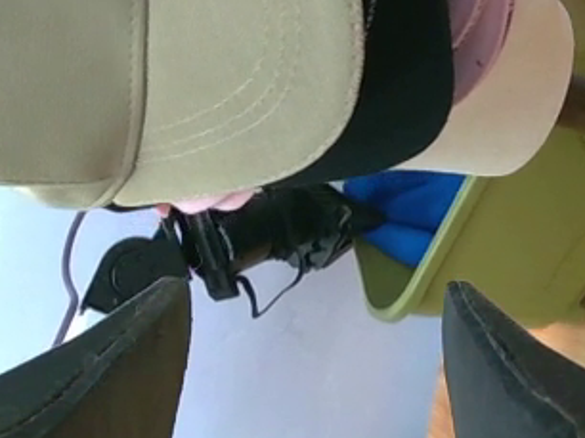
I need the actual distance from the spot at x=58, y=18 to the spot at x=534, y=60, not the on-screen one. Write numbers in words.
=> Twenty centimetres.
What is the distance between the camera and the spot at x=86, y=349? Write numbers in words.
=> Eleven centimetres.
Depth to the spot at x=394, y=270, please. Write numbers in words.
=> Sixty-eight centimetres.
